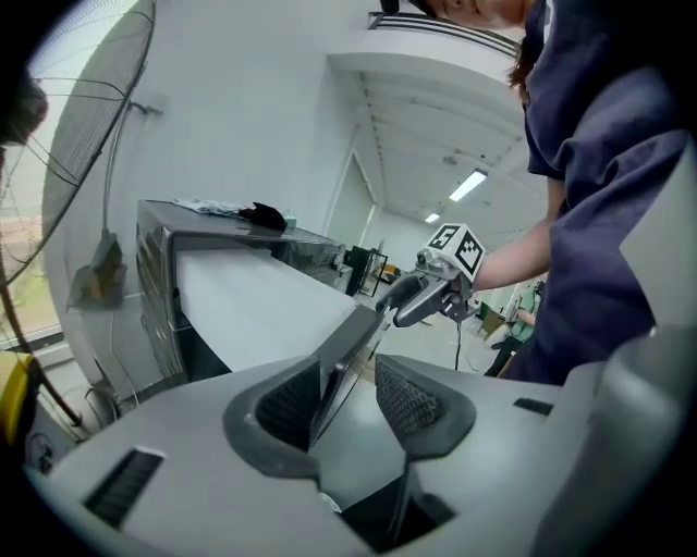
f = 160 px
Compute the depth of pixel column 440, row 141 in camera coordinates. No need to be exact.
about 2.1 m
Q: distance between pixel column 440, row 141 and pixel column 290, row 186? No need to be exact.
about 2.6 m
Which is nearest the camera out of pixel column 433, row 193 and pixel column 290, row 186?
pixel column 290, row 186
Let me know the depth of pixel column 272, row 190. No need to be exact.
about 1.2 m
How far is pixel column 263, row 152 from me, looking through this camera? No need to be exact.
about 0.9 m
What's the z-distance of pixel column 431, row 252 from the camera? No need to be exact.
about 0.3 m
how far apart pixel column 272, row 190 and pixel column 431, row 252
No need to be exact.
about 1.4 m
